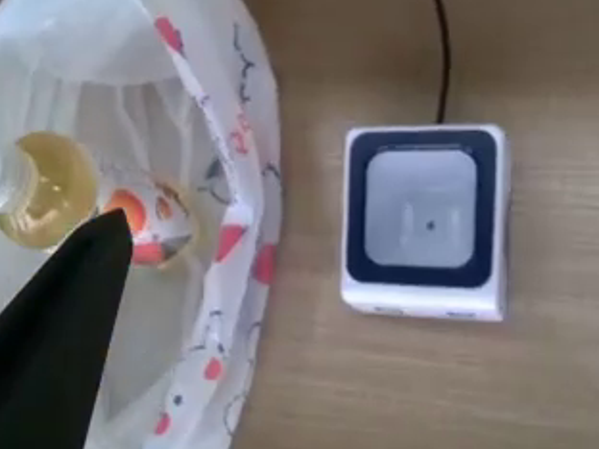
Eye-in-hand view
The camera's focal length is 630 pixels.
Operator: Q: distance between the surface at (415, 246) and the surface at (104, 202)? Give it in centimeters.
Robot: Roughly 19 centimeters in a straight line.
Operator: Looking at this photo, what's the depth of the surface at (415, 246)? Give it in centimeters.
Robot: Maybe 35 centimeters.
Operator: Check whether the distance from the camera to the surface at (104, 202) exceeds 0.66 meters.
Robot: Nope
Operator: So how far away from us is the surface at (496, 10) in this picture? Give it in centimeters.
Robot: Estimated at 42 centimeters.
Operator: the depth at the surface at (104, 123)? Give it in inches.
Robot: Its depth is about 19 inches.
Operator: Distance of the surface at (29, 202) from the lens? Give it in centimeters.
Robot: Looks like 35 centimeters.
